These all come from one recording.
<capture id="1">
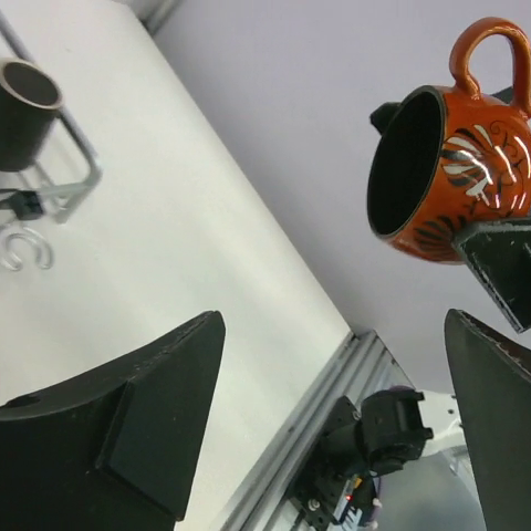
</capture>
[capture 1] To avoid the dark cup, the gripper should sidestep right.
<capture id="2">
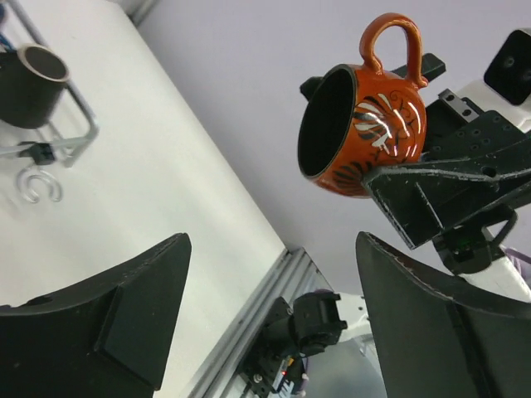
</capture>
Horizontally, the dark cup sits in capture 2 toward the left.
